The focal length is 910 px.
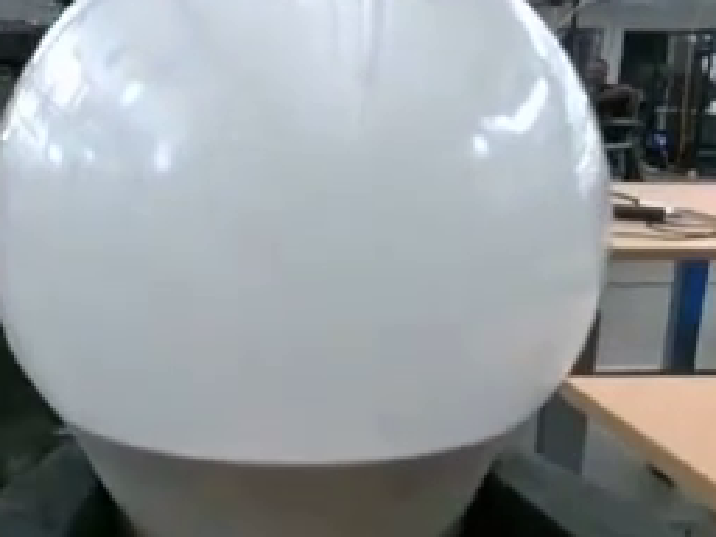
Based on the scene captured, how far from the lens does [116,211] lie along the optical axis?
7.1 centimetres

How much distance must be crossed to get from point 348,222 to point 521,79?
0.065ft

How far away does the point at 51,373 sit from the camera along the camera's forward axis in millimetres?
75

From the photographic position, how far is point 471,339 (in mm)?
74

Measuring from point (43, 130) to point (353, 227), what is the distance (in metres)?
0.028

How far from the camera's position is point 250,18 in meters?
0.074

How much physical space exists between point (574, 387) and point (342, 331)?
111.7cm

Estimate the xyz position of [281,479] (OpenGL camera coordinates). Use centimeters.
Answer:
(-0.6, -1.7, -7.2)

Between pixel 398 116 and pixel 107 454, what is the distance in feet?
0.123

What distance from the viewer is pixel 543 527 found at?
8.2 cm

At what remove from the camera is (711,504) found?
89.7 cm

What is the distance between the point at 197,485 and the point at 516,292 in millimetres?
30

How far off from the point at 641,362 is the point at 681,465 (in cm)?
264.8

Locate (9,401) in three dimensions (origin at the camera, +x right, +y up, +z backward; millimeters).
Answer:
(-73, -28, -179)

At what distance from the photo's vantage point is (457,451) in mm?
75

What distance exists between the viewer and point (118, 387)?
72 millimetres

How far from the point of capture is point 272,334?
7.1 centimetres

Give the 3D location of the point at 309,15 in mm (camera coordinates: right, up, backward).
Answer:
(-4, 20, -75)
